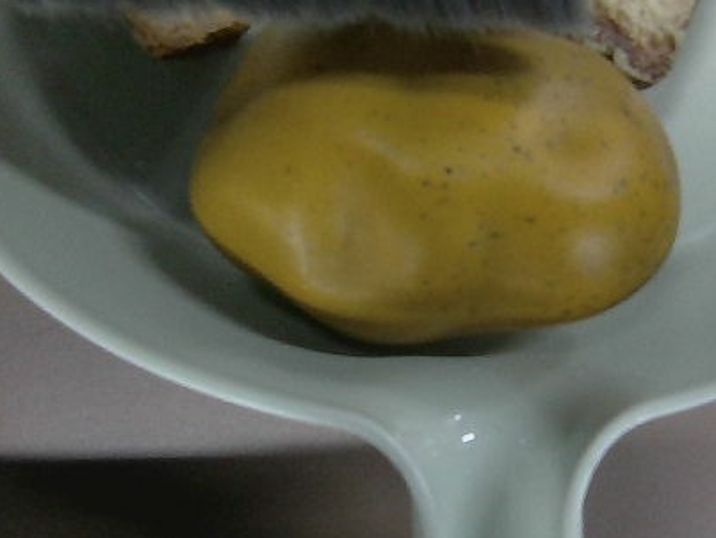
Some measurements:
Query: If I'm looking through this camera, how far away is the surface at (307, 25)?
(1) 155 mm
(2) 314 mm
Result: 1
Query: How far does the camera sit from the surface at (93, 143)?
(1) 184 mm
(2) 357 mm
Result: 1
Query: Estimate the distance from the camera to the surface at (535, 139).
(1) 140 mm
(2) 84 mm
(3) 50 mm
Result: 1
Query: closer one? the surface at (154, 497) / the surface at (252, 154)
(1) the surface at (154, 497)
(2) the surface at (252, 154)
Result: 2
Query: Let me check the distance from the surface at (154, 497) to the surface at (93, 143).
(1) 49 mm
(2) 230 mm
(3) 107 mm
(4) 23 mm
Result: 3
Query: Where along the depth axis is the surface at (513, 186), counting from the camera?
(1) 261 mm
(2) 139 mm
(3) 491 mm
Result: 2
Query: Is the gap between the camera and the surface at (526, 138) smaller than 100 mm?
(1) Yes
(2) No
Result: 2
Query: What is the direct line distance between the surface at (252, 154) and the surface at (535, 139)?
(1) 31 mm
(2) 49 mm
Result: 2
